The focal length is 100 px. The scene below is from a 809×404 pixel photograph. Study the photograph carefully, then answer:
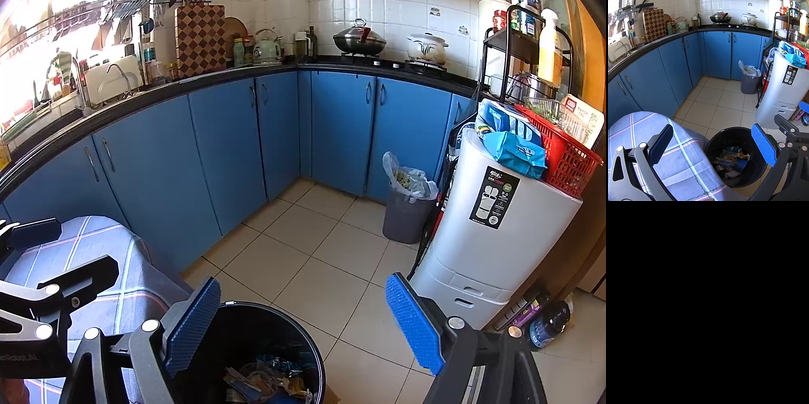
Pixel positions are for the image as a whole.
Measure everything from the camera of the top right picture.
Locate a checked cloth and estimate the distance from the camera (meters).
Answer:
(650,131), 0.262 meters

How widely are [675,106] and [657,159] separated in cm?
101.0

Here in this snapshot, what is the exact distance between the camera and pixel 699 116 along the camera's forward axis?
102.6 cm

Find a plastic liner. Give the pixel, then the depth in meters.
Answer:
(750, 83), 1.068 meters

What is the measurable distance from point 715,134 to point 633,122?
0.723m

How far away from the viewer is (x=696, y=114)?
105.1 centimetres

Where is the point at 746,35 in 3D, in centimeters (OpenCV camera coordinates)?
(44.7, -77.1, 88.1)

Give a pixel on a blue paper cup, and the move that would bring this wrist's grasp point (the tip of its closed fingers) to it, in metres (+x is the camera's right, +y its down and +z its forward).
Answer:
(741, 164), offset (0.150, 0.280, 0.236)

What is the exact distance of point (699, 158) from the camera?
20.4 cm

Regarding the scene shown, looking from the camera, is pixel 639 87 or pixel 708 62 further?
pixel 708 62

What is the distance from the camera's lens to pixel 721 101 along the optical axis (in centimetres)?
115.7

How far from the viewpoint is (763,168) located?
0.223 m

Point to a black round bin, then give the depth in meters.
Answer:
[720,142], 0.384 meters

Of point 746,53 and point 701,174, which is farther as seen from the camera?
point 746,53

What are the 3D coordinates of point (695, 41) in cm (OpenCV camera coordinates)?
(-17.4, -76.8, 105.7)

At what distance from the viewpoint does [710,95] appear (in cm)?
124.1

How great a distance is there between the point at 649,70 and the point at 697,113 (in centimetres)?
67.2

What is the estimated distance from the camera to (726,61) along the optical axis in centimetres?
121.8

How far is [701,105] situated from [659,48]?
77.5 cm

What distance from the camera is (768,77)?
2.335 ft

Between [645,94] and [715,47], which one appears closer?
[645,94]
